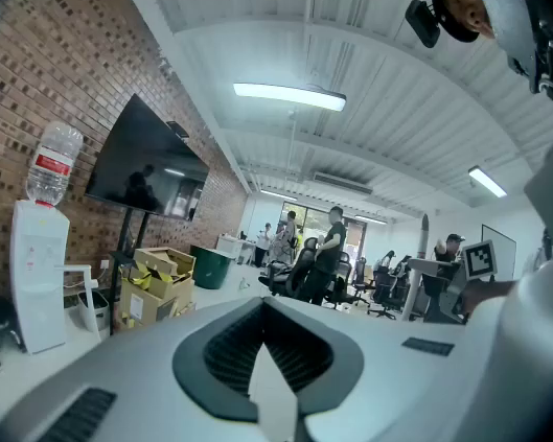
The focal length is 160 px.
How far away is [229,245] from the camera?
425.1 centimetres

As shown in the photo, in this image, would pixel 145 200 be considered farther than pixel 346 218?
No

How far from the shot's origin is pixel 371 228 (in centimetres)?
546.8

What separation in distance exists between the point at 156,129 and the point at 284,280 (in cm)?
220.6

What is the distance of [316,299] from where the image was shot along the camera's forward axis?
2035mm

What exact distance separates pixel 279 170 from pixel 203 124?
2.520 m

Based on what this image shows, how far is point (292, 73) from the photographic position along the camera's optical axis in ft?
5.009

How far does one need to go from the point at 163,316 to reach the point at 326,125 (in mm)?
3146

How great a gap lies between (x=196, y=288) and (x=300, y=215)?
4185mm

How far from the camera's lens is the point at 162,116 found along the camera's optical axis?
1.307m

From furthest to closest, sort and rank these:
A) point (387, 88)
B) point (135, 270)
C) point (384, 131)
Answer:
point (384, 131), point (387, 88), point (135, 270)

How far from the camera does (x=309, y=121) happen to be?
2333 mm

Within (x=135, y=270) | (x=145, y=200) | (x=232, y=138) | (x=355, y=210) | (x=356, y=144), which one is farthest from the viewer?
(x=355, y=210)

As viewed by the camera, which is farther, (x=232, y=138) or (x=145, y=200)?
(x=232, y=138)

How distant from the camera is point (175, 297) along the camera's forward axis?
999 millimetres

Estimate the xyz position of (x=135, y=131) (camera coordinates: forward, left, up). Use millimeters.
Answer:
(777, 992, 636)

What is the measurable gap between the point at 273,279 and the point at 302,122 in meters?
2.528

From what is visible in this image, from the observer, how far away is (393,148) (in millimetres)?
2340

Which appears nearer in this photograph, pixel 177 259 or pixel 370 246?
pixel 177 259

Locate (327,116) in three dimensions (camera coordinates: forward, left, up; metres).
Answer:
(2.118, -0.810, 1.602)

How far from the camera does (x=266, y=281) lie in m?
2.182

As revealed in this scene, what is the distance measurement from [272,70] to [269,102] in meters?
0.585

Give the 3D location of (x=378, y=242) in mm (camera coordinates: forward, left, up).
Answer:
(5371, -3812, -833)
